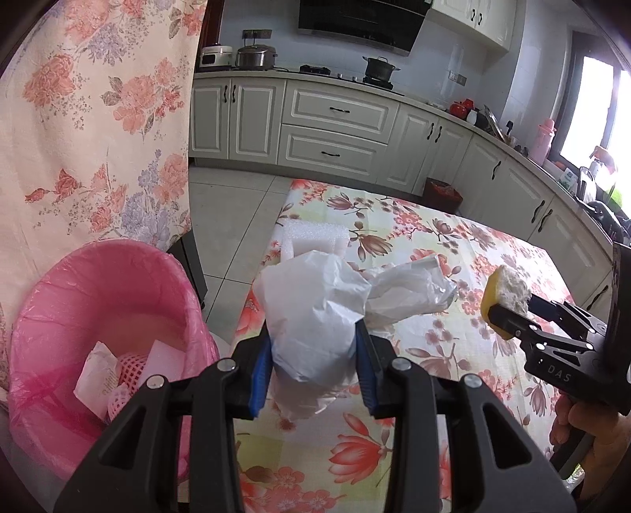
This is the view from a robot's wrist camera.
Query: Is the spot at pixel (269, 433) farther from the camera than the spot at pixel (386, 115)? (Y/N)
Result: N
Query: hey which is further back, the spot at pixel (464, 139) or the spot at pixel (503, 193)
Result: The spot at pixel (464, 139)
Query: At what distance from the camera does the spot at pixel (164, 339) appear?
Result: 11.0 in
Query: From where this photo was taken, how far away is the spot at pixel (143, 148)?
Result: 13.6 in
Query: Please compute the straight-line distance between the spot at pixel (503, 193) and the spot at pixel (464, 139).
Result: 22.9 in
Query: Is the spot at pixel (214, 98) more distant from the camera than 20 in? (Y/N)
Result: Y
